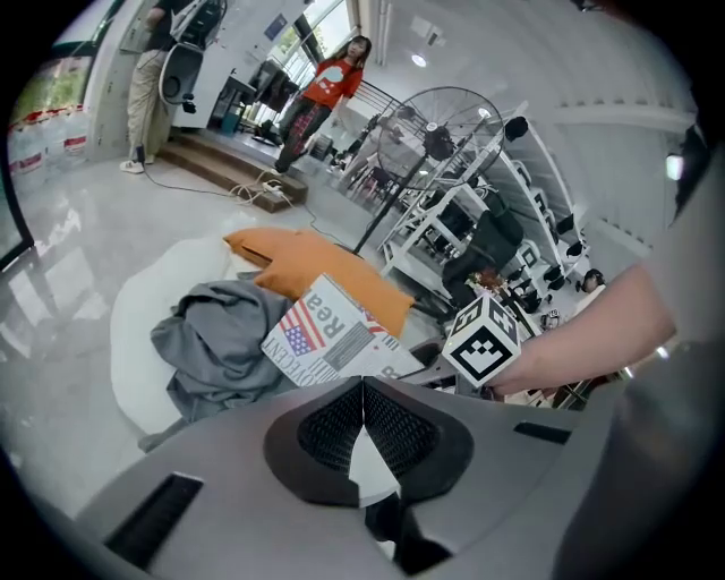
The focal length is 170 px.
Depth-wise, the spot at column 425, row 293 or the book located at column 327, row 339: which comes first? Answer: the book located at column 327, row 339
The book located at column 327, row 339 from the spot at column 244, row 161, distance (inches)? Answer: approximately 77.7 inches
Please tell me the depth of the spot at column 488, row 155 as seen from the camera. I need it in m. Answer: approximately 1.029 meters
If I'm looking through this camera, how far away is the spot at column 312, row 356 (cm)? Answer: approximately 28.3 centimeters
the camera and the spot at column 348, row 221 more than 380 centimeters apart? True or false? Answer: false
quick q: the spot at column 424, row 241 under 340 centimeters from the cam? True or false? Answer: true
